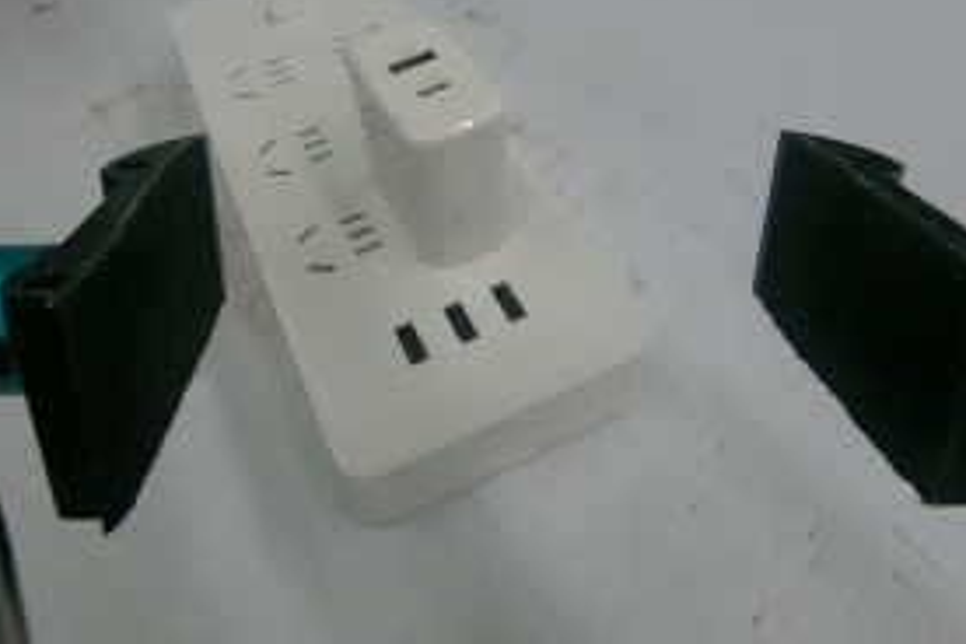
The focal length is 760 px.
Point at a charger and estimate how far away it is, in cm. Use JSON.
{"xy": [435, 145], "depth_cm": 18.0}
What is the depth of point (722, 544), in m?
0.19
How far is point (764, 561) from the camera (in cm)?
18.3
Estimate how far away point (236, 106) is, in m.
0.26
